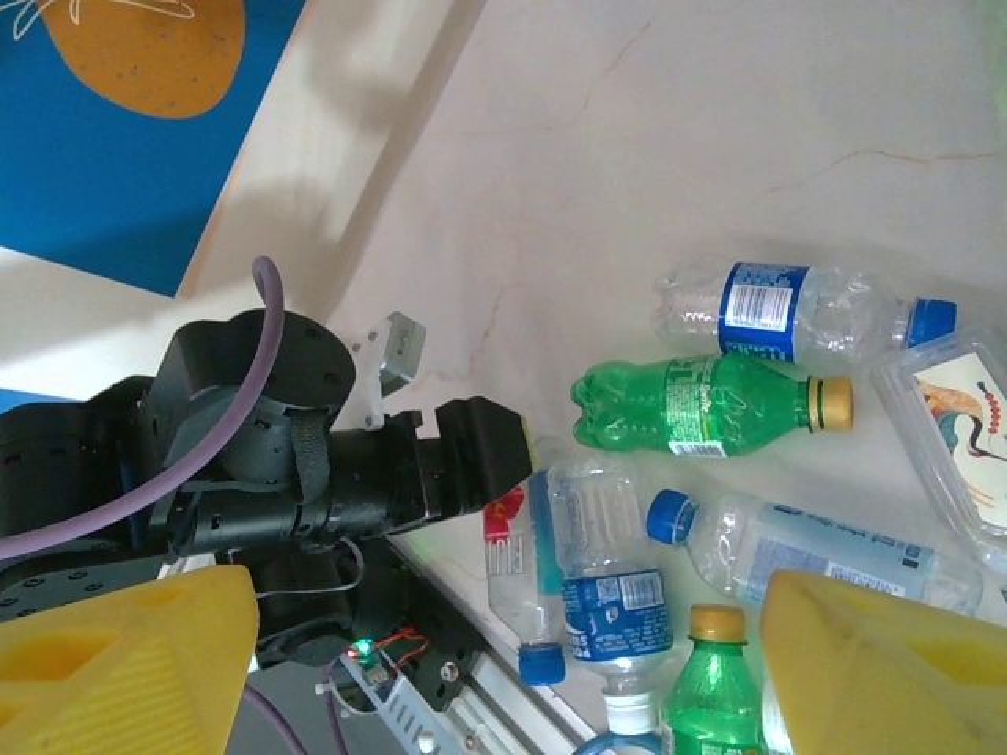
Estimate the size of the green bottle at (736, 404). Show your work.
Physical size ≈ 15.4 cm
Endpoints: (582, 415), (852, 397)
Size in pixels = sqrt((852 - 582)^2 + (415 - 397)^2) = 271 px
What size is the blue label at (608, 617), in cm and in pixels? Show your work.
Physical size ≈ 5.8 cm
Endpoints: (567, 622), (666, 610)
Size in pixels = sqrt((666 - 567)^2 + (622 - 610)^2) = 100 px
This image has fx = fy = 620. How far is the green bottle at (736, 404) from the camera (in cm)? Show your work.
Distance from the camera = focal length * physical size / size in pixels = 620 * 15.4 / 271 = 35.2 cm
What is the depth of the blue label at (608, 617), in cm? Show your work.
Distance from the camera = focal length * physical size / size in pixels = 620 * 5.8 / 100 = 36.0 cm
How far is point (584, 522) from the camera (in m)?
0.388
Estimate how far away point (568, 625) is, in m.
0.371
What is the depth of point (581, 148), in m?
0.510
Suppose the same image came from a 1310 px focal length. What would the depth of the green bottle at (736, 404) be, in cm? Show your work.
Distance from the camera = focal length * physical size / size in pixels = 1310 * 15.4 / 271 = 74.4 cm
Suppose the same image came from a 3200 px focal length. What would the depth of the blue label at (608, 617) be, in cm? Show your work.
Distance from the camera = focal length * physical size / size in pixels = 3200 * 5.8 / 100 = 185.6 cm
